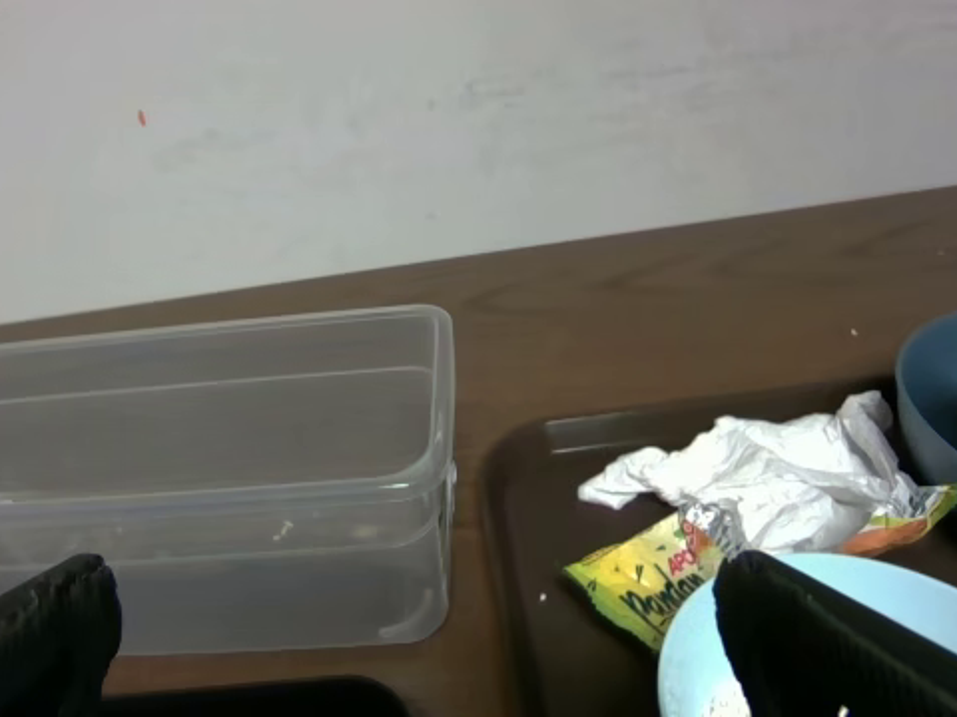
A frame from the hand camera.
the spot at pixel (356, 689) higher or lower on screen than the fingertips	Lower.
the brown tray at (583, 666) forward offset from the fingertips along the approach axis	10 cm.
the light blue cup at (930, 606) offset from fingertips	16 cm to the right, 9 cm down, 8 cm forward.
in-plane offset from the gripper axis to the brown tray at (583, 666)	7 cm to the right, 15 cm down.
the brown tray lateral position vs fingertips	7 cm to the right.
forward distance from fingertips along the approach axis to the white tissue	17 cm.
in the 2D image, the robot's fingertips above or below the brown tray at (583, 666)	Above.
